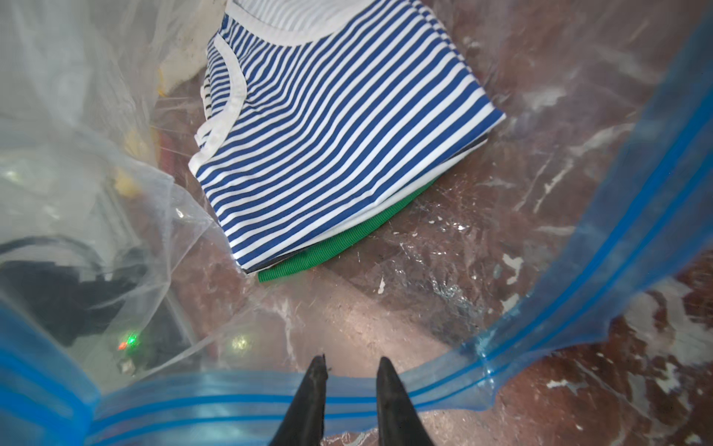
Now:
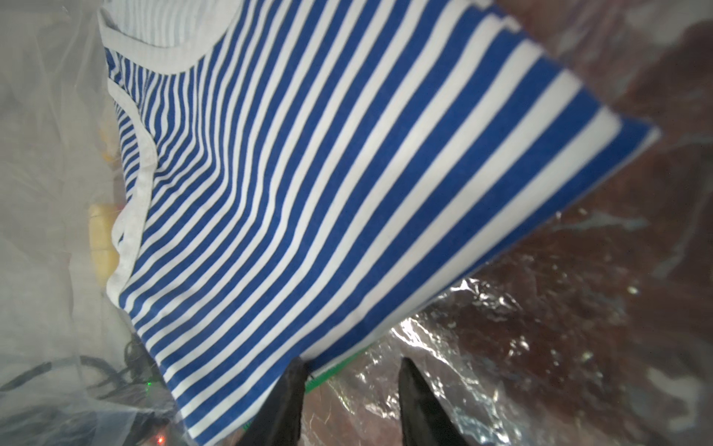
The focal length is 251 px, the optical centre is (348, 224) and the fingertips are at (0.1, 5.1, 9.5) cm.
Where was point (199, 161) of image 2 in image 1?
[280, 101]
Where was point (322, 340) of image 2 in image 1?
[345, 205]
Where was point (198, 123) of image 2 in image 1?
[289, 79]
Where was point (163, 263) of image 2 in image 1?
[238, 155]
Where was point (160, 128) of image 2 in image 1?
[254, 75]
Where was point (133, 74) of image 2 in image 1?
[243, 37]
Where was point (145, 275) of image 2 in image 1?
[223, 159]
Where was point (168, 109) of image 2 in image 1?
[266, 65]
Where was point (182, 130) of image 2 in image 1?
[272, 80]
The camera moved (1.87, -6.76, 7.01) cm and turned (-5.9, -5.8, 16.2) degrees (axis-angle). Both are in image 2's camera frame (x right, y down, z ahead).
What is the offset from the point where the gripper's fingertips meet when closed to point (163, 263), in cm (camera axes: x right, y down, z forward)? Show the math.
In image 1: (238, 155)
Lens distortion: small, but non-square pixels can throw off triangulation
Depth ≈ 13.7 cm
Right of the camera = (x - centre x) × depth / focal length = (163 - 348) × 13.7 / 251 = -10.1 cm
Down from the camera = (y - centre y) × depth / focal length = (263 - 224) × 13.7 / 251 = 2.1 cm
From the fingertips = (right, down, depth) - fingertips = (-10.1, 2.1, 13.7) - (0.1, 5.1, 9.5) = (-10.2, -3.0, 4.2) cm
If I closed now, would that point be between the fingertips? no
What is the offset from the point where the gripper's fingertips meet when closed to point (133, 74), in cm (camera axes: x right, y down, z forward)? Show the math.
In image 1: (243, 37)
Lens distortion: small, but non-square pixels can throw off triangulation
Depth ≈ 16.4 cm
Right of the camera ≈ -14.1 cm
Down from the camera ≈ -9.2 cm
From the fingertips = (right, down, depth) - fingertips = (-14.1, -9.2, 16.4) - (0.1, 5.1, 9.5) = (-14.2, -14.3, 6.9) cm
If I closed now, would that point be between the fingertips? no
